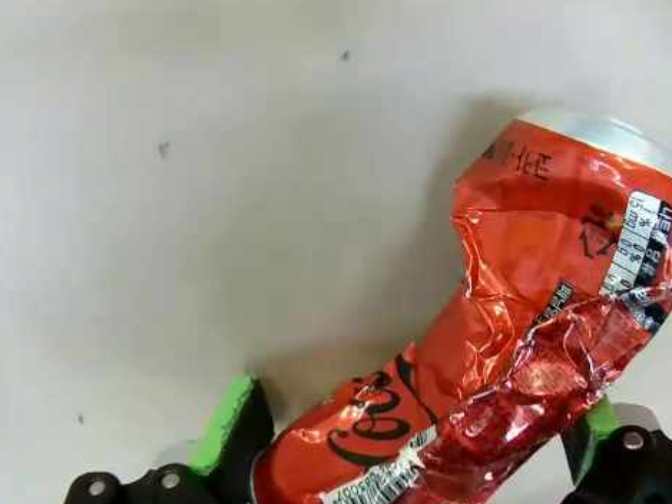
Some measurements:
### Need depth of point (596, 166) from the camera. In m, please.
0.095 meters

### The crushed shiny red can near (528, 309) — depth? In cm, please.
9.5 centimeters

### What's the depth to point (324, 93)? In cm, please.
12.5 centimeters

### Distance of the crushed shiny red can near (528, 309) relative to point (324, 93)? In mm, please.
71 millimeters

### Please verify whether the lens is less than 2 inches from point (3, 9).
No

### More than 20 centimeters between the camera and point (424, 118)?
No

